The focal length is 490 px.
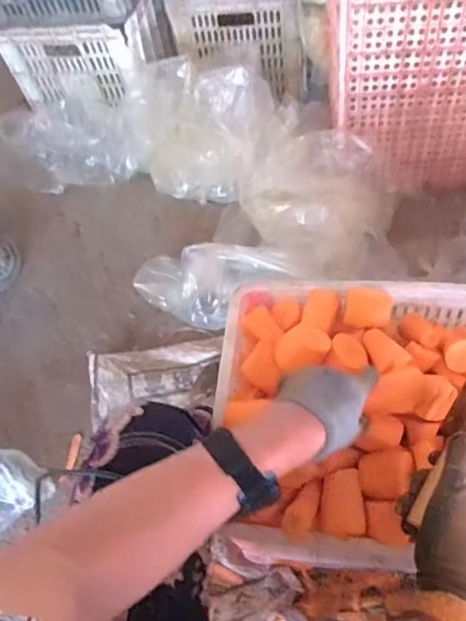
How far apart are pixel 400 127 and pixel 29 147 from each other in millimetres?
883

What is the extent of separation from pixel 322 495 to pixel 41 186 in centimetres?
109.1

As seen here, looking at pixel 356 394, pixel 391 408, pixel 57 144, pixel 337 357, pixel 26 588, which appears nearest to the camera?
pixel 26 588

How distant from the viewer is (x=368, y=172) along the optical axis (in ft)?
3.40

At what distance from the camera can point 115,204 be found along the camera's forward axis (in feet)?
4.30

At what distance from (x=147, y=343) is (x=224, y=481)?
68.2cm

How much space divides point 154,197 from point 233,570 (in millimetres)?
918

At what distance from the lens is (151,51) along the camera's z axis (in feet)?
4.29

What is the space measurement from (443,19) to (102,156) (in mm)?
812

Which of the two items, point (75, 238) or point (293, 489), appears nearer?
point (293, 489)

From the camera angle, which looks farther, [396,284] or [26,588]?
[396,284]

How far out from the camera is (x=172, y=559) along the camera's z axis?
36.0 centimetres

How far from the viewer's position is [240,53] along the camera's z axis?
1.30 m

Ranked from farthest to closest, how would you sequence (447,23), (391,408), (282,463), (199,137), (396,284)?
(199,137) > (447,23) > (396,284) > (391,408) > (282,463)

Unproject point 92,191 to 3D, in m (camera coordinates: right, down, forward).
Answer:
(-0.331, -0.285, 1.306)

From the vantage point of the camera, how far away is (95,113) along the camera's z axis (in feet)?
4.33

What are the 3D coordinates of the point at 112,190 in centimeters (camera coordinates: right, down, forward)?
(-28.3, -28.8, 130.1)

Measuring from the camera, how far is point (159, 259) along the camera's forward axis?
1115 mm

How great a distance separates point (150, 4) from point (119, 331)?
834mm

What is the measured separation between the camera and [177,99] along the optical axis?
114.5 centimetres

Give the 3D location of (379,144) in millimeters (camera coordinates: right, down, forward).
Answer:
(329, -359, 1066)

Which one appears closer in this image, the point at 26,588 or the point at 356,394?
the point at 26,588

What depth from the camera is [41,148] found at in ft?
4.31
